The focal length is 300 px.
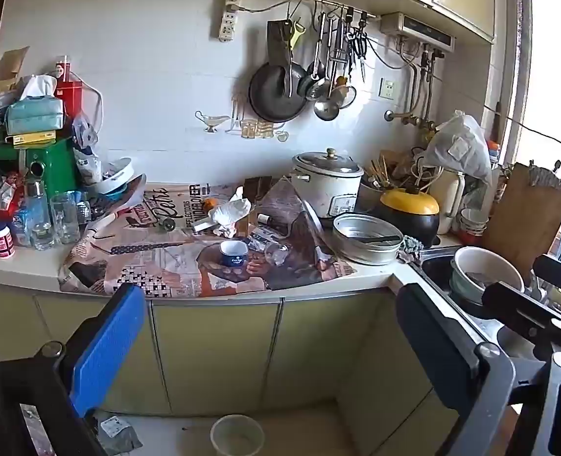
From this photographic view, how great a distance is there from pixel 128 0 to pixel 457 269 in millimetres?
1427

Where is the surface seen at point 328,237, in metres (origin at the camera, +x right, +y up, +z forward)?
(0.153, -0.031, 0.961)

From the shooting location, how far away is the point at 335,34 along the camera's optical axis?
93.8 centimetres

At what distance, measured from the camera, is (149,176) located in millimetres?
1077

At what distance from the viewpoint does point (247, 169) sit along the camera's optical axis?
3.868 feet

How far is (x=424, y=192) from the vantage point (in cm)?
112.4

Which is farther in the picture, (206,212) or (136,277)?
(206,212)

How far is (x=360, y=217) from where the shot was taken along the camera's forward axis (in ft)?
3.335

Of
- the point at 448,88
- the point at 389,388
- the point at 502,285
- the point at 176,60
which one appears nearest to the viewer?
the point at 502,285

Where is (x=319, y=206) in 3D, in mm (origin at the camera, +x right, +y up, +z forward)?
(130, 69, 991)

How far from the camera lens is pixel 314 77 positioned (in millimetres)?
990

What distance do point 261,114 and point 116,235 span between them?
0.657m

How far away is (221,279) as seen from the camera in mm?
703

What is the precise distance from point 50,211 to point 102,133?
0.430 m

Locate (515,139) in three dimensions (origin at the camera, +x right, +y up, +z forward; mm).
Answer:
(1085, 373, 1027)

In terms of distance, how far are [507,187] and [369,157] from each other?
643 mm

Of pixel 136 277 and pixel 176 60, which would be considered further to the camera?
pixel 176 60

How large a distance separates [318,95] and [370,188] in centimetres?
42.0

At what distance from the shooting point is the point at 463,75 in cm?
107.3

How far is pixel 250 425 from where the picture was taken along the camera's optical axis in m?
0.911

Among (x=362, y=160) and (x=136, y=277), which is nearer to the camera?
(x=136, y=277)

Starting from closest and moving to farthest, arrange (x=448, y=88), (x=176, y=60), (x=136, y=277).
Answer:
1. (x=136, y=277)
2. (x=176, y=60)
3. (x=448, y=88)

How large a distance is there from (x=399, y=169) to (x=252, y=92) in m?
0.748
